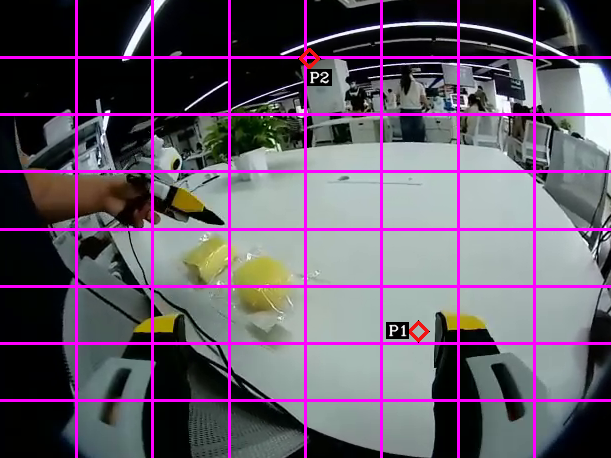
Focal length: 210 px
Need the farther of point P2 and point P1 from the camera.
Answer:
Point P2.
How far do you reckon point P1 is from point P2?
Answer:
614.4 cm.
